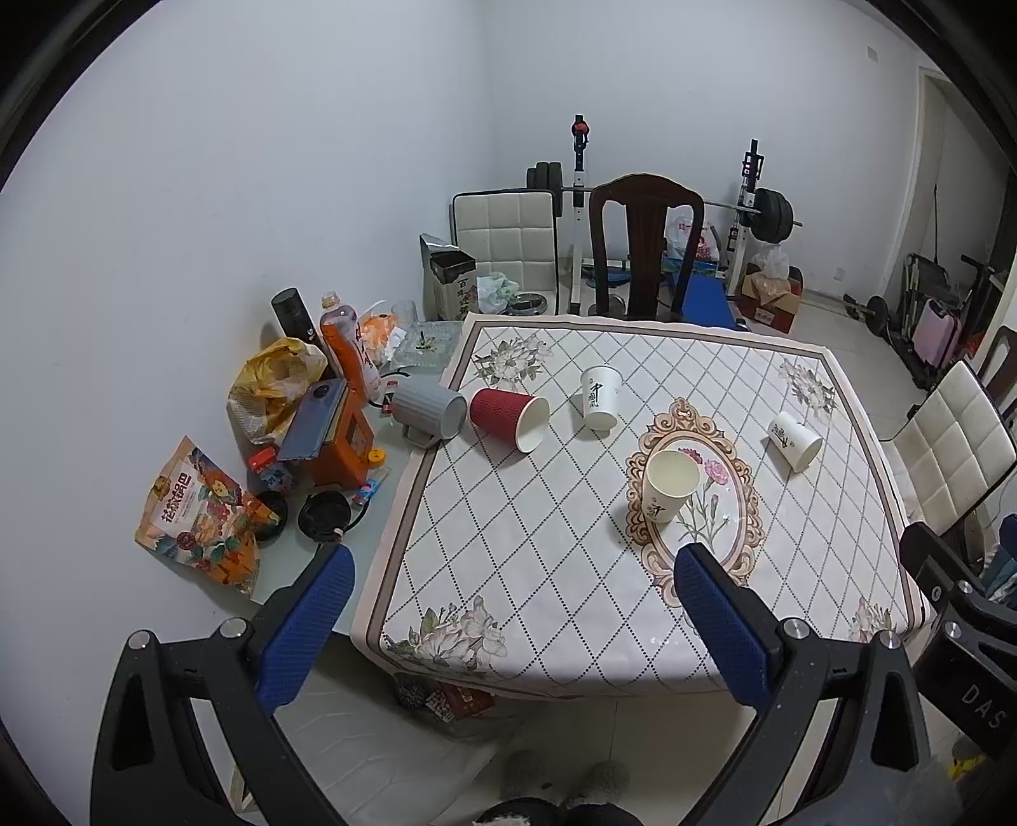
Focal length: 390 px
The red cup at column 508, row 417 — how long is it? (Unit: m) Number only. 0.123
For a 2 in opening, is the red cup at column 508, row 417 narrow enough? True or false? false
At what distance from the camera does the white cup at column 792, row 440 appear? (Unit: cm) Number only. 50.5
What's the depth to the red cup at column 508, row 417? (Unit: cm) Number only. 55.5
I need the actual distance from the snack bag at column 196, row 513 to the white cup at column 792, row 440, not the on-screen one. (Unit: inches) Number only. 34.9
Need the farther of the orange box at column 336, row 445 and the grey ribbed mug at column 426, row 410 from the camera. grey ribbed mug
